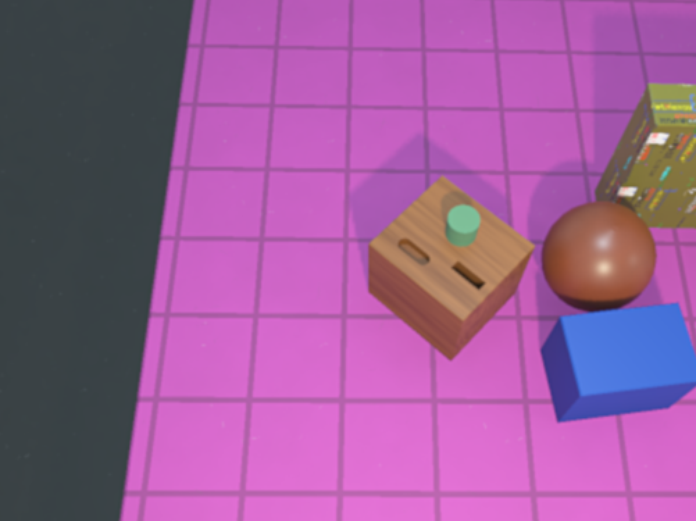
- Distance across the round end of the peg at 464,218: 1.8 cm
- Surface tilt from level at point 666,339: 0 deg
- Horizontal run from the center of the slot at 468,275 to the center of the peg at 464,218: 2.7 cm
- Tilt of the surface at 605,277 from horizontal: 50 deg
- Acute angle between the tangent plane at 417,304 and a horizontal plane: 90 deg
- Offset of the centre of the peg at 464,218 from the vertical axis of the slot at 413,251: 2.9 cm
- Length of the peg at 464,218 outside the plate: 1.5 cm
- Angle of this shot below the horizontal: 61 deg
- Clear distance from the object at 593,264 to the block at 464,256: 1.2 cm
